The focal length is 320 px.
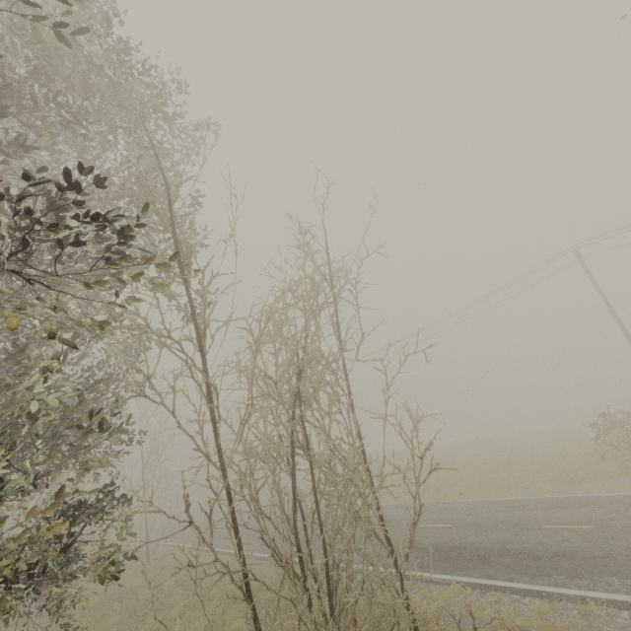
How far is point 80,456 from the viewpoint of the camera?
8078 millimetres

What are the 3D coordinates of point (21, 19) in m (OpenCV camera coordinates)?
(-6.39, -6.43, 6.85)

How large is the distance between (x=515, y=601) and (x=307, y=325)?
9.20 m

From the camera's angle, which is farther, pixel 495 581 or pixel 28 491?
pixel 495 581

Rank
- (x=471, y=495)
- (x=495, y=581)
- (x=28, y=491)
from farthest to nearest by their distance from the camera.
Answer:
(x=471, y=495), (x=495, y=581), (x=28, y=491)

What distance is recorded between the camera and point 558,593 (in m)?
8.01

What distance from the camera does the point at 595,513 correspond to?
11234 millimetres

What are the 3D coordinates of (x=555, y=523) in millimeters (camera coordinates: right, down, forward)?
(8578, 7416, 11273)

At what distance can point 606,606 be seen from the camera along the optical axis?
729cm

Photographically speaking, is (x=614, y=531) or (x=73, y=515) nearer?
(x=73, y=515)

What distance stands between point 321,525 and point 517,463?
20120mm

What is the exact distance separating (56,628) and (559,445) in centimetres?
2942

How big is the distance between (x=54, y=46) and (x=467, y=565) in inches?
698

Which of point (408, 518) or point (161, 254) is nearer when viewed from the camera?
point (161, 254)

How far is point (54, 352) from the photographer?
23.9 feet

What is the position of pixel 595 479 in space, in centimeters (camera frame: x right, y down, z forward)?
(1335, 784, 1507)

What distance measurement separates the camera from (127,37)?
8984mm

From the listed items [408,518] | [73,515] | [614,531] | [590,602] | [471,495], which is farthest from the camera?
[471,495]

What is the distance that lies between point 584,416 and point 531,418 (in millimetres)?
8714
